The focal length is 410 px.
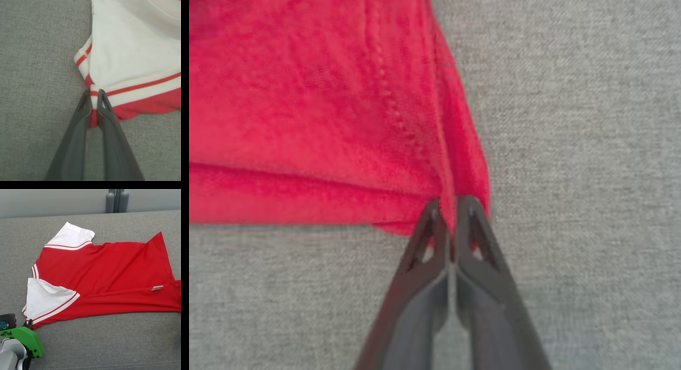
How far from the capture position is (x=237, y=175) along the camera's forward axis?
0.12m

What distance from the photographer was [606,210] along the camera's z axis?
0.366ft

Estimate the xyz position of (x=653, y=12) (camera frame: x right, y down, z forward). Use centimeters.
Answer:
(6.4, -5.1, 11.7)

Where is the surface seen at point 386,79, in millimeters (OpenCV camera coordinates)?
(-13, -29, 110)

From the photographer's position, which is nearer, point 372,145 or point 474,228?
point 474,228

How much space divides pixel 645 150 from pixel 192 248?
0.13m

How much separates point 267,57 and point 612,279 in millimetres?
116

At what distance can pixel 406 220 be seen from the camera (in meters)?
0.11

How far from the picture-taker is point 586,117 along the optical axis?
114mm

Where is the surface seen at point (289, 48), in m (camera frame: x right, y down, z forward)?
(-0.042, -0.040, 0.117)

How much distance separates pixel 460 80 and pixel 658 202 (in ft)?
0.21

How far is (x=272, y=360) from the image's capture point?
11.3 centimetres

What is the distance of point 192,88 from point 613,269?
130 mm

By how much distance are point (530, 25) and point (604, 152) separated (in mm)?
43

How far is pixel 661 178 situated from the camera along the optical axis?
0.11 metres

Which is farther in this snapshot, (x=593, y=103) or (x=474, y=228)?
(x=593, y=103)

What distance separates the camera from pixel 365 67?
0.11 meters

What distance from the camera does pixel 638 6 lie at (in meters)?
0.12

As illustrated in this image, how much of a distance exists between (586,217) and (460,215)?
40mm

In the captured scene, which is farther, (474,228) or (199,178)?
(199,178)

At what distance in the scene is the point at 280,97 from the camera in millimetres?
117
